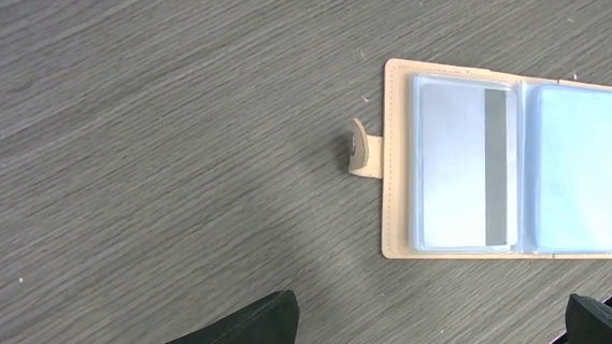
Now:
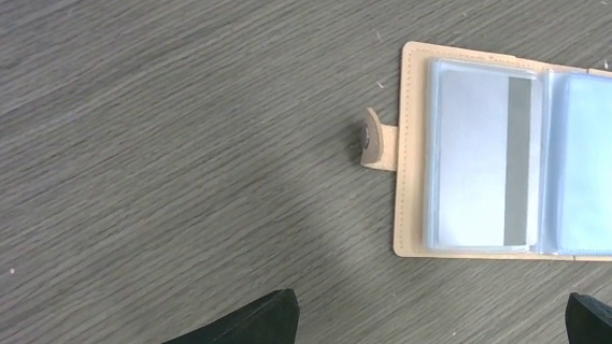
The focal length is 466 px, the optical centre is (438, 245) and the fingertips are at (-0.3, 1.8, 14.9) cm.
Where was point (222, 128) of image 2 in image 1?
[218, 142]
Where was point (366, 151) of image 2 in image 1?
[353, 158]
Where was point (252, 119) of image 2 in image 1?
[246, 133]
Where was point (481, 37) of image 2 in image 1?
[457, 53]
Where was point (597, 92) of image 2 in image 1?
[567, 102]
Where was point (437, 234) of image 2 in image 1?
[423, 237]
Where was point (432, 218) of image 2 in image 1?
[418, 222]
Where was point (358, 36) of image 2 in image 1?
[344, 54]
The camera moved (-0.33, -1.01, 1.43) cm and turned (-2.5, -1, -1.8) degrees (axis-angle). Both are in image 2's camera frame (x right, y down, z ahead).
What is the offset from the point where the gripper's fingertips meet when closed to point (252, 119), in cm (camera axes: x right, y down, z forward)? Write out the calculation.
Match in image 1: (246, 133)
Lens distortion: small
Without the rotation = (246, 133) rotated by (2.5, 1, 1.8) degrees = (257, 106)
Disparity in y = 106 - 119 = -13 px
Pixels from centre = 106 - 245 = -139 px
Depth = (focal length * move down - pixels from centre * move ahead) / disparity = (466 * (-1.01) - (-139) * 1.43) / (-13) = (-470.66 - (-198.77)) / (-13) = -271.89 / (-13) = 20.9 cm
Right of the camera = (x - centre x) * depth / focal length = (252 - 438) * 20.9 / 466 = -8.3 cm
Down from the camera = (y - centre y) * depth / focal length = (119 - 245) * 20.9 / 466 = -5.7 cm
Offset = (right, down, depth) - fingertips = (-8.3, -5.7, 20.9) - (-0.3, 1.8, 14.9) = (-8.0, -7.5, 6.0) cm
Between the fingers? no
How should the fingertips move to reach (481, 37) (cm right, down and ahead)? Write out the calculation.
Match in image 1: (457, 53)
Lens distortion: small
Without the rotation = (457, 53) rotated by (2.5, 1, 1.8) degrees = (472, 29)
Disparity in x = 472 - 481 = -9 px, too small to triangulate
Depth by eye ≈ 23.5 cm
Right of the camera = (x - centre x) * depth / focal length = (481 - 438) * 23.5 / 466 = 2.2 cm
Down from the camera = (y - centre y) * depth / focal length = (37 - 245) * 23.5 / 466 = -10.5 cm
Offset = (right, down, depth) - fingertips = (2.2, -10.5, 23.5) - (-0.3, 1.8, 14.9) = (2.5, -12.3, 8.6) cm
Between the fingers? no
